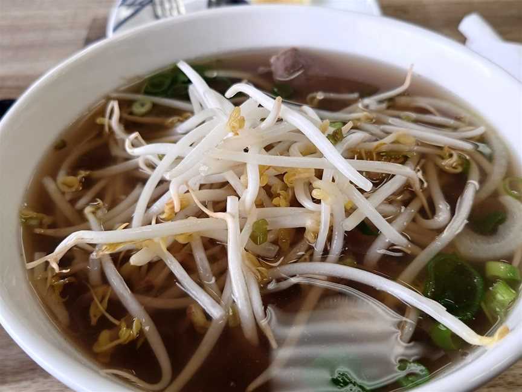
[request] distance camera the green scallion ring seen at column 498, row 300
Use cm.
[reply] ~24.5 cm
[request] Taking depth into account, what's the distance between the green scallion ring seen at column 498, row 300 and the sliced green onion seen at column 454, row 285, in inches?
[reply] ~0.6 in
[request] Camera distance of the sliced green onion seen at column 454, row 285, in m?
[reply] ~0.251 m
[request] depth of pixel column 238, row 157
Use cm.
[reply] ~25.1 cm
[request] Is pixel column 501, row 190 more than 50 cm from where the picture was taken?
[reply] no
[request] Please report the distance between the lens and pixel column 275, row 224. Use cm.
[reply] ~25.5 cm
